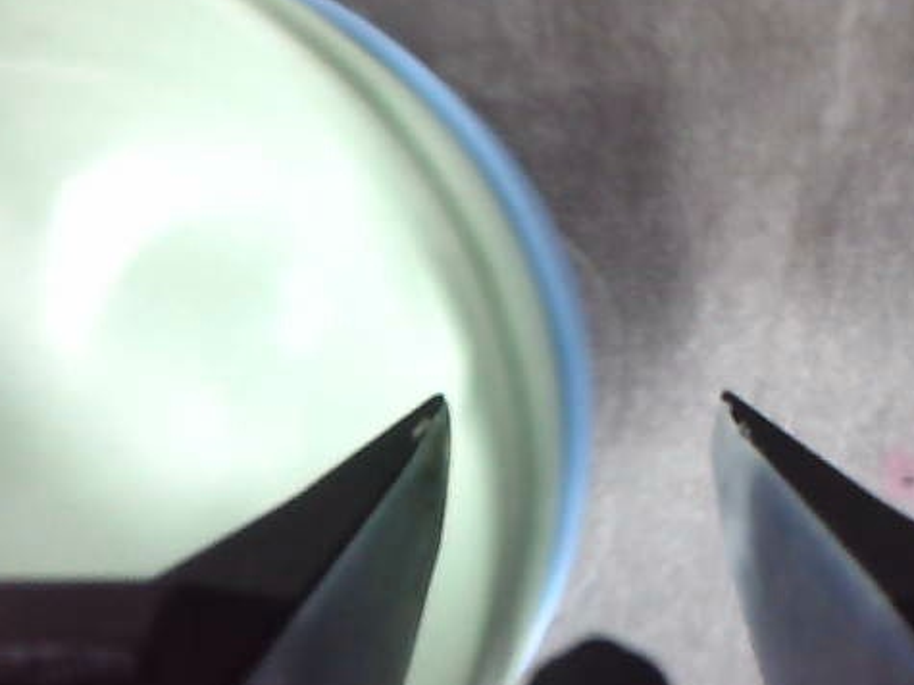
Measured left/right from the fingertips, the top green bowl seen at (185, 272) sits 3.1 in left.
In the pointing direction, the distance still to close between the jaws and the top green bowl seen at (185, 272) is 1.7 in.
